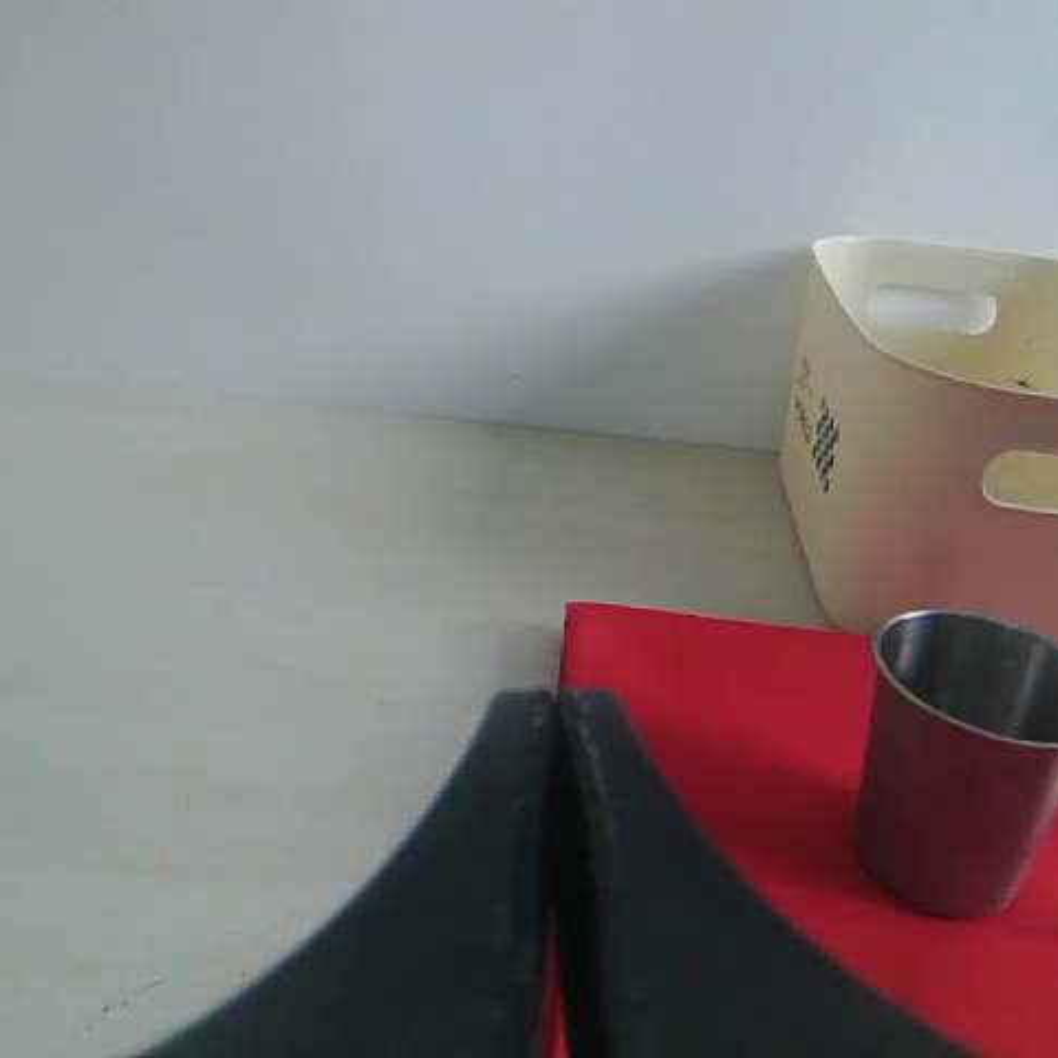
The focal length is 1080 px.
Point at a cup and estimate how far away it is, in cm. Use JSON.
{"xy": [977, 761], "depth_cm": 32.6}
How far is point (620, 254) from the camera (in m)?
0.652
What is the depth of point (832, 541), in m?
0.529
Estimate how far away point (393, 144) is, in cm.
62.9
